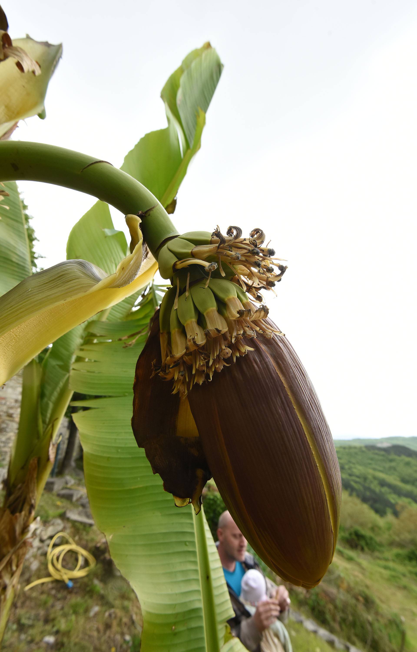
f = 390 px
1. Is the breadth of the banana hand cluster @ x=212, y=302 smaller than 0.052 m?
No
